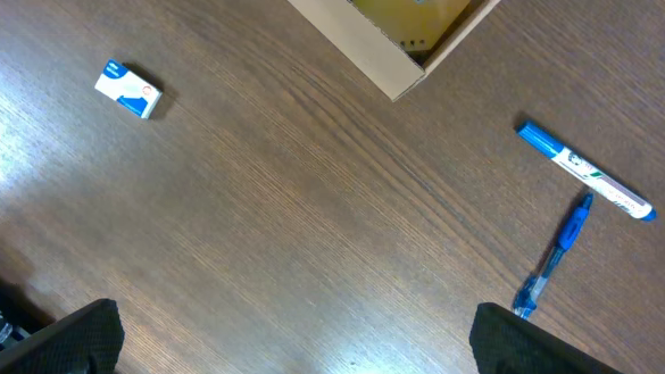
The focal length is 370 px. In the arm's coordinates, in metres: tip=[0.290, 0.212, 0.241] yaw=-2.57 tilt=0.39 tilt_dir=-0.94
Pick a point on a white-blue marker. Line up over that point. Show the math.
White-blue marker: pixel (547, 144)
Spot straight below the gripper: (306, 209)
Error right in the picture: about 0.211 m
Error up in the picture: about 0.059 m
Picture right, in the arm's axes = (cos(yaw), sin(yaw)) = (cos(-2.57), sin(-2.57)) = (-0.841, -0.541)
Picture up, in the arm's axes = (-sin(yaw), cos(yaw)) = (0.541, -0.841)
Move = error right * picture right + error up * picture up = 0.211 * (-0.841, -0.541) + 0.059 * (0.541, -0.841) = (-0.146, -0.164) m
New position = tip + move = (0.290, 0.212) + (-0.146, -0.164) = (0.144, 0.048) m
Distance to move = sqrt((-0.146)^2 + (-0.164)^2) = 0.220 m
Already lined up (within 0.02 m)? 0.220 >= 0.02, so no
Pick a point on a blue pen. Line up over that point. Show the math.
Blue pen: pixel (524, 302)
Spot straight below the gripper: (306, 209)
Error right in the picture: about 0.201 m
Error up in the picture: about -0.084 m
Picture right, in the arm's axes = (cos(yaw), sin(yaw)) = (cos(-2.57), sin(-2.57)) = (-0.841, -0.541)
Picture up, in the arm's axes = (-sin(yaw), cos(yaw)) = (0.541, -0.841)
Move = error right * picture right + error up * picture up = 0.201 * (-0.841, -0.541) + (-0.084) * (0.541, -0.841) = (-0.214, -0.038) m
New position = tip + move = (0.290, 0.212) + (-0.214, -0.038) = (0.076, 0.174) m
Distance to move = sqrt((-0.214)^2 + (-0.038)^2) = 0.217 m
Already lined up (within 0.02 m)? 0.217 >= 0.02, so no
